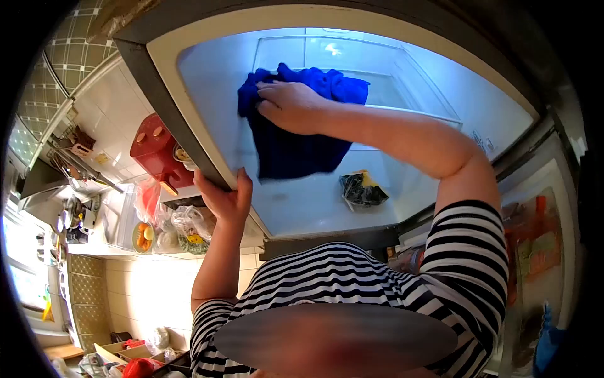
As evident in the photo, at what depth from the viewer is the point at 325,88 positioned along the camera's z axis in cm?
28.3

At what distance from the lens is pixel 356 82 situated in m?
0.306

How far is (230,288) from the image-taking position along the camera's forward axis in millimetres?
336

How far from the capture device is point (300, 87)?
229mm

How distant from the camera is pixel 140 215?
2.829 ft

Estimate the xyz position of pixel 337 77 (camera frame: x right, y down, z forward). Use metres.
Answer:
(0.071, -0.221, 0.292)

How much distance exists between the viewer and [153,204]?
34.77 inches

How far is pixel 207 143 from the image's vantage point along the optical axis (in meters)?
0.176

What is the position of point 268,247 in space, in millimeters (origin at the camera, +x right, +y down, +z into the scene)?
(-106, 164, 656)

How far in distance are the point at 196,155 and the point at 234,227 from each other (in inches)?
5.56

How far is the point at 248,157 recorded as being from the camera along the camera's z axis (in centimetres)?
26.4

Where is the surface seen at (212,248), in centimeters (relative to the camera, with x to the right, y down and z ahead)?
(-16.1, 9.0, 32.6)

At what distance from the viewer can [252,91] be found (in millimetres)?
242
